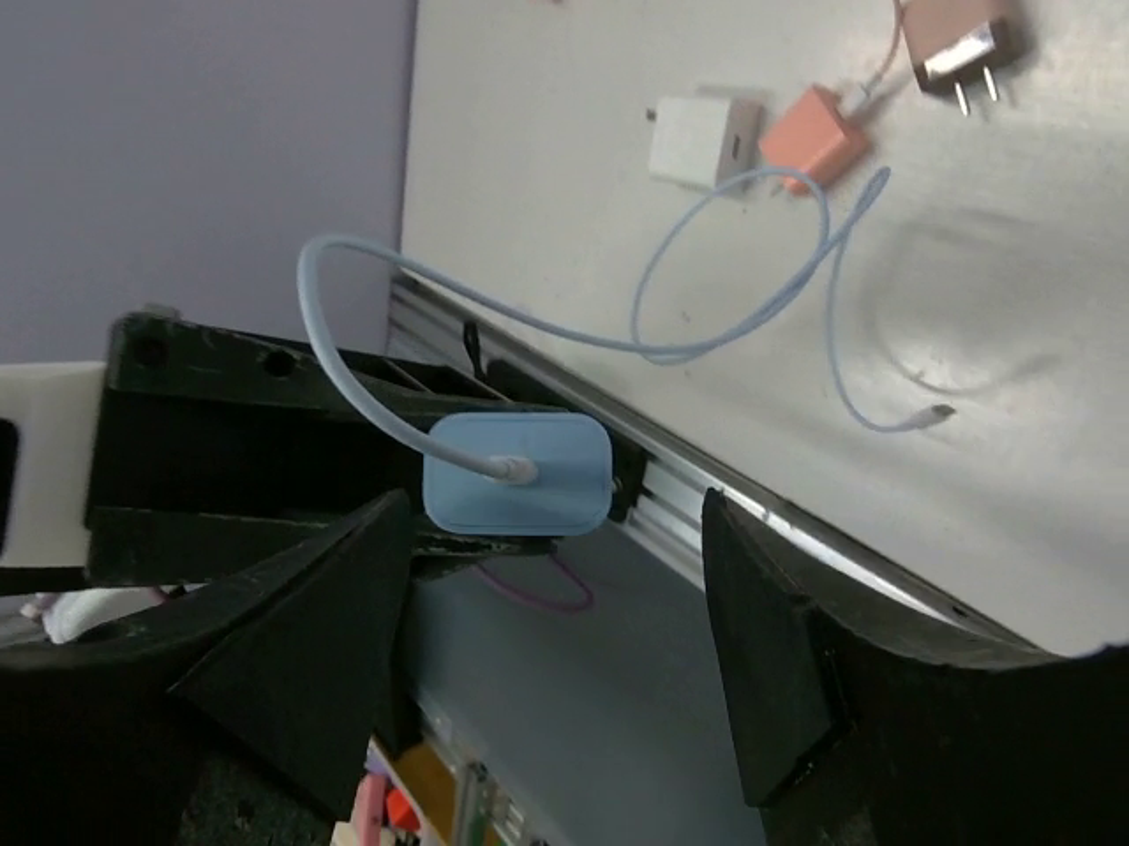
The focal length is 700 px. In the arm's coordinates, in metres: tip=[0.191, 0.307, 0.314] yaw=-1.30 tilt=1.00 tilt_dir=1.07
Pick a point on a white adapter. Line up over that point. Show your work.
White adapter: at (702, 141)
Going straight down, the gripper lands at: (581, 496)
Gap right in the picture ≈ -0.179 m, ignoring height (the point only appears right of the landing spot because of the viewpoint)
Gap up in the picture ≈ 0.115 m
Picture right, in the arm's axes = (cos(yaw), sin(yaw)) = (cos(-1.30), sin(-1.30)) = (0.267, -0.964)
Picture up, in the arm's axes = (-sin(yaw), cos(yaw)) = (0.964, 0.267)
Move = gap right × picture right + gap up × picture up = -0.179 × (0.267, -0.964) + 0.115 × (0.964, 0.267) = (0.063, 0.203) m
New position = tip + move = (0.191, 0.307) + (0.063, 0.203) = (0.254, 0.510) m
Length of the move = √(0.063² + 0.203²) = 0.213 m
Lined up before the move (within 0.02 m)? 0.213 ≥ 0.02, so no
